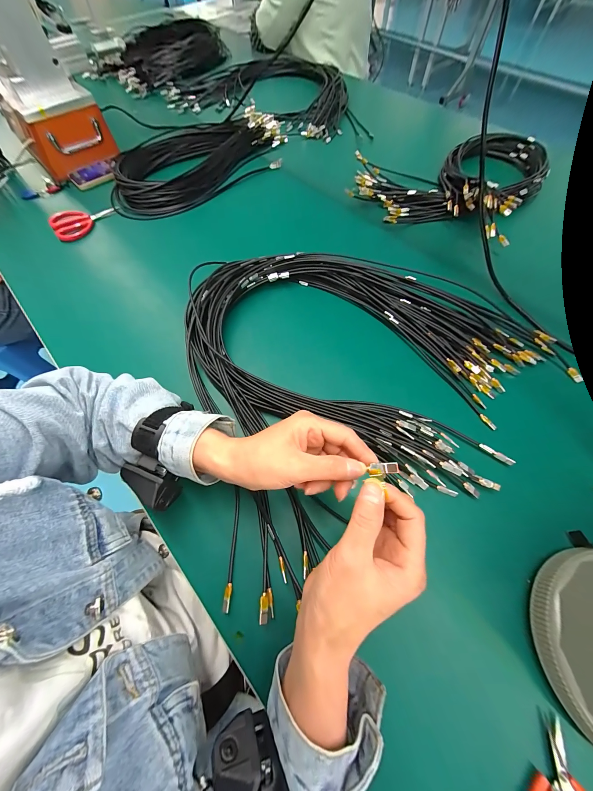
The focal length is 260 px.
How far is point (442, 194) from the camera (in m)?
0.55
